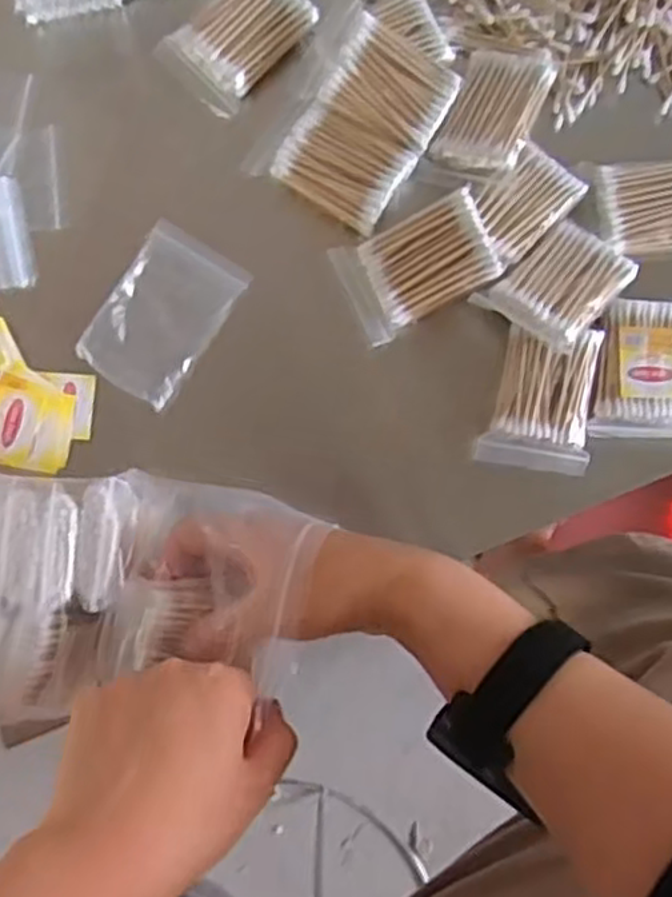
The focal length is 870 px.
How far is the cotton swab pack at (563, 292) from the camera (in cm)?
51.2
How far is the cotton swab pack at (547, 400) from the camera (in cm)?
51.7
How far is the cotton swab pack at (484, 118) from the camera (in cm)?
52.9
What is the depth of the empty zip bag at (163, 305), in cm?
52.4
